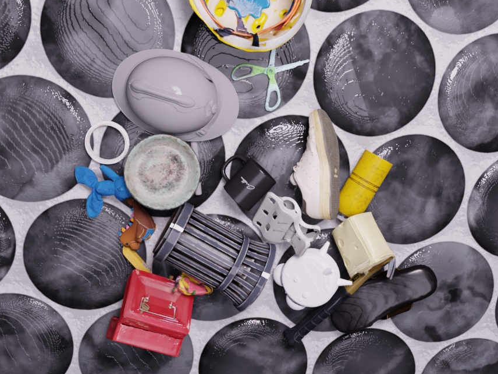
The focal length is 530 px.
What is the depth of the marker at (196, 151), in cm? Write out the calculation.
Edges: (194, 141), (199, 195)
Actual span parallel to the image plane ≈ 11.9 cm
Span in the image = √((199 - 194)² + (195 - 141)²) = 54 px
Distance = focal length · actual span / span in the image = 530 · 11.9 / 54 = 116.8 cm
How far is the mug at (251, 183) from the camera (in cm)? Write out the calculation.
Edges: (225, 161), (262, 198)
Actual span parallel to the image plane ≈ 11.3 cm
Span in the image = √((262 - 225)² + (198 - 161)²) = 52 px
Distance = focal length · actual span / span in the image = 530 · 11.3 / 52 = 115.2 cm
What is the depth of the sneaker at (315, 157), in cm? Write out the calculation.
Edges: (317, 108), (317, 219)
Actual span parallel to the image plane ≈ 24.3 cm
Span in the image = 219 - 108 = 111 px
Distance = focal length · actual span / span in the image = 530 · 24.3 / 111 = 116.0 cm
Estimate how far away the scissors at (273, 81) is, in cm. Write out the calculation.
Edges: (303, 59), (268, 112)
Actual span parallel to the image plane ≈ 13.5 cm
Span in the image = √((303 - 268)² + (112 - 59)²) = 64 px
Distance = focal length · actual span / span in the image = 530 · 13.5 / 64 = 111.8 cm
